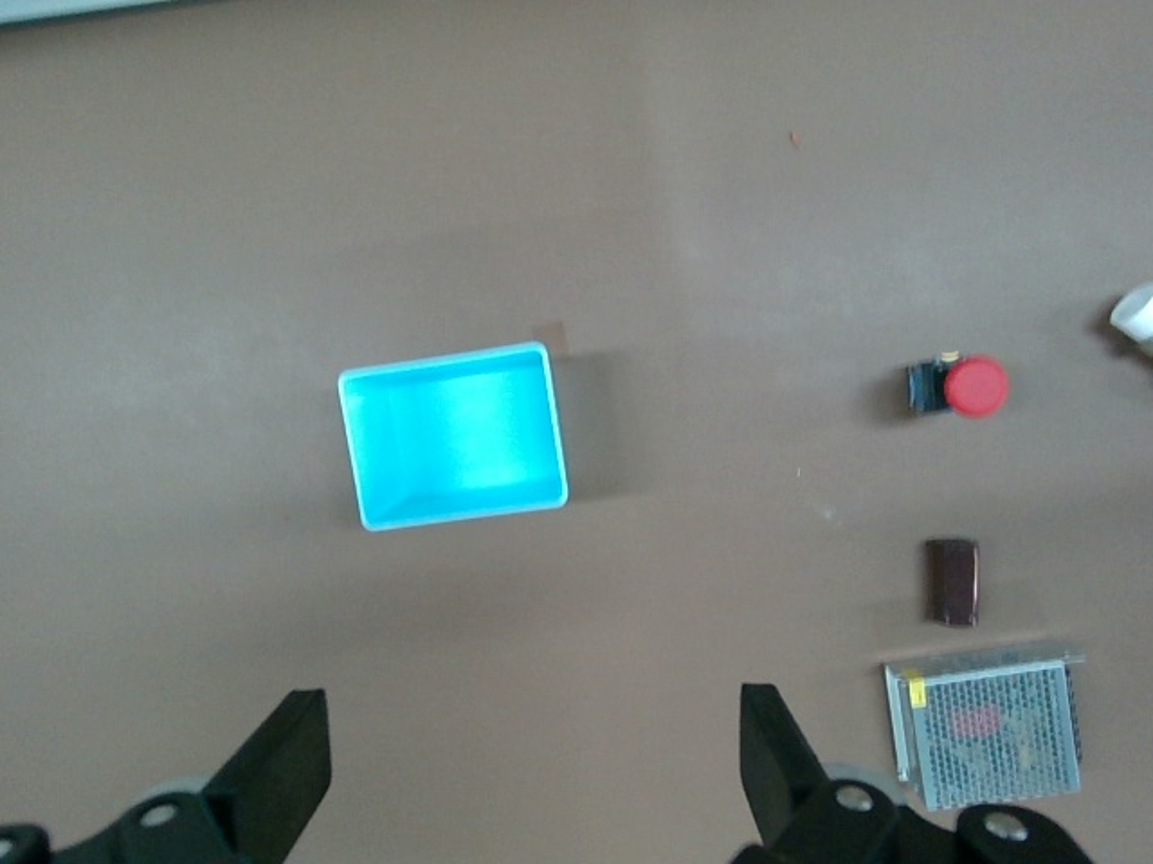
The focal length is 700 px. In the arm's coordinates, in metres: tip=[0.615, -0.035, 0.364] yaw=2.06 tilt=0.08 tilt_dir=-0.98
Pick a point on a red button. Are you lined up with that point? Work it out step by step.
Red button: at (979, 378)
Spot straight below the gripper: (607, 473)
Gap right in the picture ≈ 0.242 m
Gap up in the picture ≈ 0.068 m
Picture right, in the arm's axes = (cos(yaw), sin(yaw)) = (cos(2.06), sin(2.06)) = (-0.470, 0.883)
Picture up, in the arm's axes = (-sin(yaw), cos(yaw)) = (-0.883, -0.470)
Move = gap right * picture right + gap up * picture up = 0.242 * (-0.470, 0.883) + 0.068 * (-0.883, -0.470) = (-0.174, 0.182) m
Target = tip + move = (0.615, -0.035) + (-0.174, 0.182) = (0.441, 0.147) m
Length of the move = sqrt((-0.174)^2 + 0.182^2) = 0.252 m
Lined up (within 0.02 m)? 0.252 >= 0.02, so no
